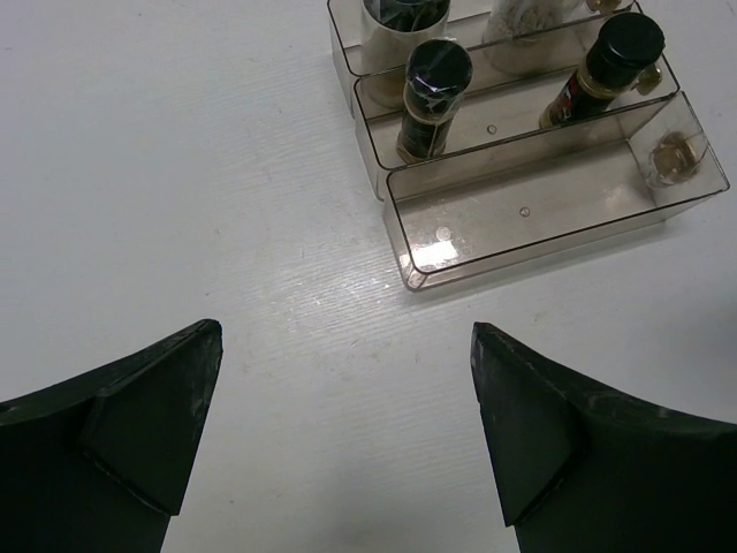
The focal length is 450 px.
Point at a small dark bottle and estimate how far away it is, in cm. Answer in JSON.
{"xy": [630, 45], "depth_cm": 28.3}
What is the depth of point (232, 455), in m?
0.332
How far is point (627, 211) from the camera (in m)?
0.373
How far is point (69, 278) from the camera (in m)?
0.362
